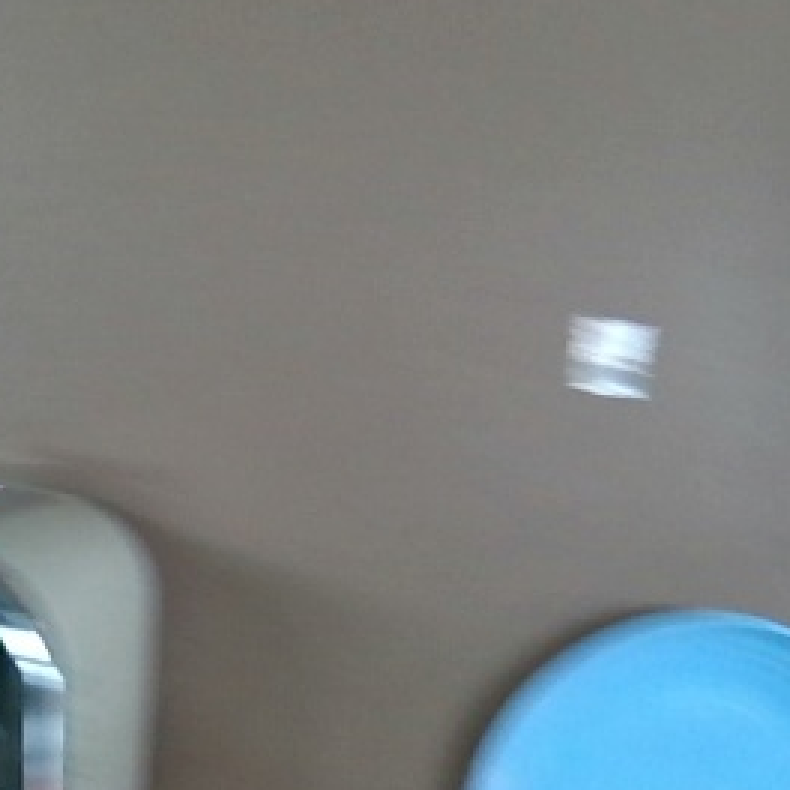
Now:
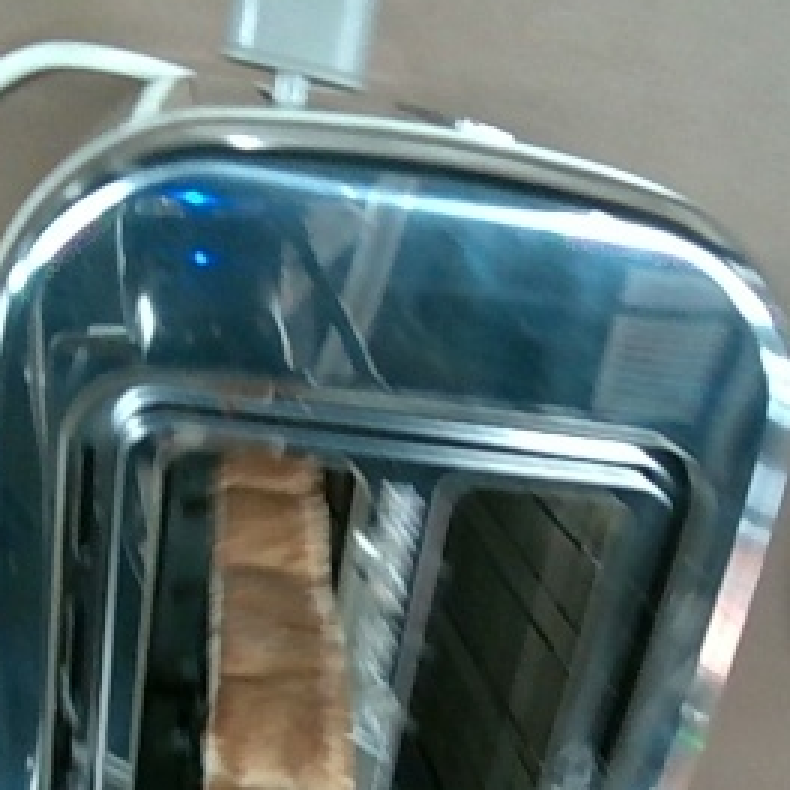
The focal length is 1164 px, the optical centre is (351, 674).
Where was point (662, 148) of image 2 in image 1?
[244, 501]
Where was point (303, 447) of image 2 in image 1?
out of view
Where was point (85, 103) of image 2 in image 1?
out of view
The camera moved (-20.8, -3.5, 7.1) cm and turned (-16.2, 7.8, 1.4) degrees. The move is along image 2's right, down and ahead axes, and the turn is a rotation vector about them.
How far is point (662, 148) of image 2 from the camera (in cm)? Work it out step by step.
Same point in image 1: (244, 501)
Lens distortion: small
Corrected for the turn = (244, 501) rotated by (16.2, -7.8, -1.4) degrees = (54, 136)
Disparity in x = 54 - 662 = -608 px
Pixels from centre = 54 - 351 = -297 px
Depth = (focal length * move right - pixels from centre * move ahead) / disparity = (1164 * (-20.8) - (-297) * 7.1) / (-608) = (-24211.2 - (-2108.7)) / (-608) = -22102.5 / (-608) = 36.4 cm
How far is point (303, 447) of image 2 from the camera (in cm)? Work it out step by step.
Same point in image 1: out of view, so can't triangulate
Depth by eye ≈ 20.3 cm
